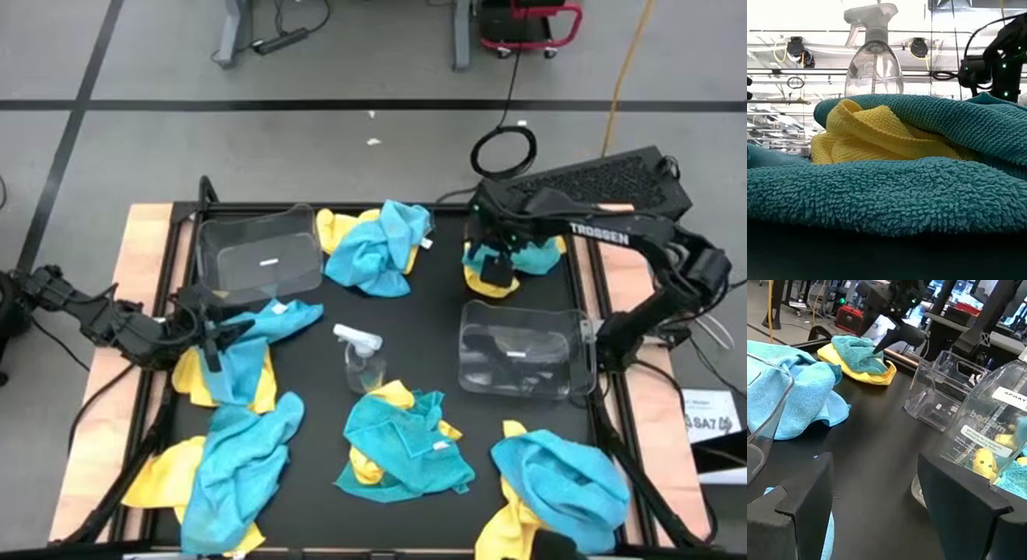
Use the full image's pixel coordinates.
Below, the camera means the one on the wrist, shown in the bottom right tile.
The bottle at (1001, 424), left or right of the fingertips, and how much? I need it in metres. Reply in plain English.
The lateral offset of the bottle at (1001, 424) from the gripper fingertips is 0.134 metres right.
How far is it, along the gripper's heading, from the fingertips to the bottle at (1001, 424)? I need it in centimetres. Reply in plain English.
Depth-wise, along the approach, the bottle at (1001, 424) lies in front of the fingers by 13.1 centimetres.
